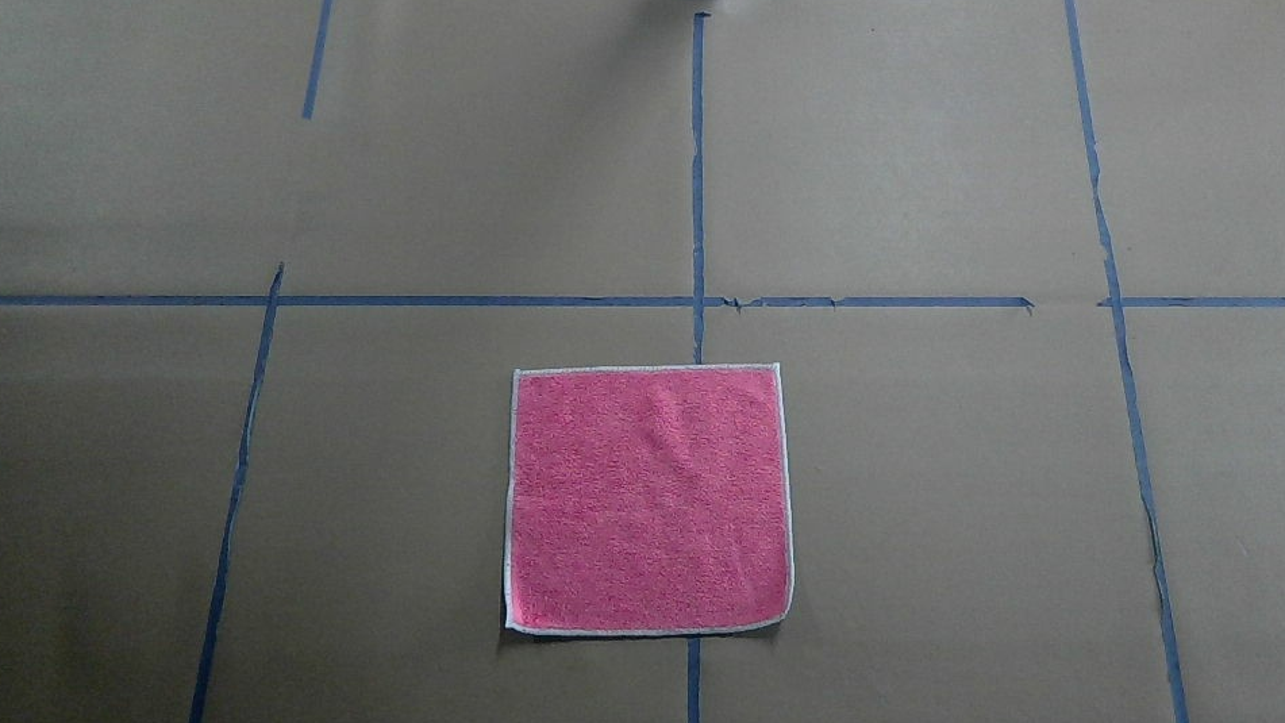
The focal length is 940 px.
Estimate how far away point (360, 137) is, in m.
0.953
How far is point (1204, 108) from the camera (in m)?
0.981
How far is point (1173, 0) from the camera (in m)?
1.029
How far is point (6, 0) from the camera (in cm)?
102.1
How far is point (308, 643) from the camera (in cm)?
78.3
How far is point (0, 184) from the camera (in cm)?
93.3
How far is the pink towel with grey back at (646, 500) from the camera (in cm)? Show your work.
True span ≈ 23.9 cm
Edges: (643, 367), (650, 633)
Span in pixels = sqrt((650 - 643)^2 + (633 - 367)^2) = 266 px
Distance from the camera = focal length * true span / span in pixels = 940 * 23.9 / 266 = 84.5 cm
